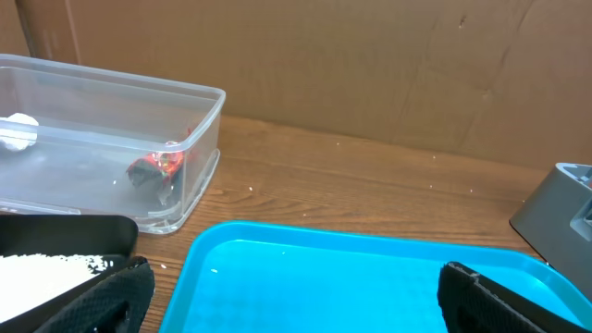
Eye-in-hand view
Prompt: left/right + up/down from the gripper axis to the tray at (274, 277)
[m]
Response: left: 0.022 m, down: 0.152 m

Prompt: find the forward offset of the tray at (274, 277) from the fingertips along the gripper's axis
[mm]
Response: 144 mm

